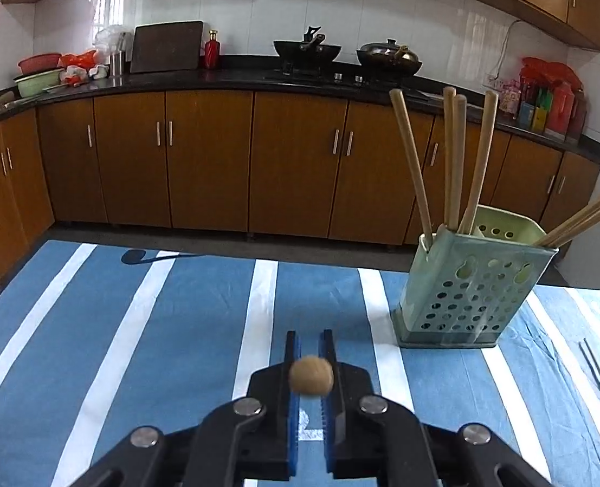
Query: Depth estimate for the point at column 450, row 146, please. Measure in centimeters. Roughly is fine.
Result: 19 cm
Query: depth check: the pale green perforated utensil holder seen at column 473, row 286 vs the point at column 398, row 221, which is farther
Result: the point at column 398, row 221
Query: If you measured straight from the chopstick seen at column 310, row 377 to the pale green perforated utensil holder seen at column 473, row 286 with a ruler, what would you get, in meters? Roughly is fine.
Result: 0.25 m
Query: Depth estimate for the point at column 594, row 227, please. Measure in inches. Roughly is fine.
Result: 54 in
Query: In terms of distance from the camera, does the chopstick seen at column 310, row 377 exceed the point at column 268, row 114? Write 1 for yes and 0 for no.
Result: 0
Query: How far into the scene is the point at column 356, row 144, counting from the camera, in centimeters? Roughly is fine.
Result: 136 cm
